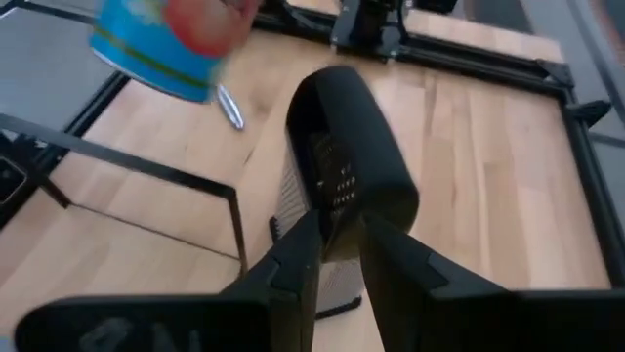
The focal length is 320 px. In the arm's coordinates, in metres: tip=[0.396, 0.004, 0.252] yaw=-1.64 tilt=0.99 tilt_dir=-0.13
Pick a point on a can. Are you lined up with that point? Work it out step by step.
Can: pixel (148, 42)
Spot straight below the gripper: (300, 344)
Gap right in the image ≈ -0.093 m
Gap up in the image ≈ 0.096 m
Image right, in the arm's axes = (cos(yaw), sin(yaw)) = (cos(-1.64), sin(-1.64)) = (-0.069, -0.998)
Image up, in the arm's axes = (-sin(yaw), cos(yaw)) = (0.998, -0.069)
Move = gap right × image right + gap up × image up = -0.093 × (-0.069, -0.998) + 0.096 × (0.998, -0.069) = (0.102, 0.086) m
Goal = tip + move = (0.396, 0.004) + (0.102, 0.086) = (0.498, 0.090) m
Length of the move = √(0.102² + 0.086²) = 0.133 m
Lined up (within 0.02 m)? 0.133 ≥ 0.02, so no
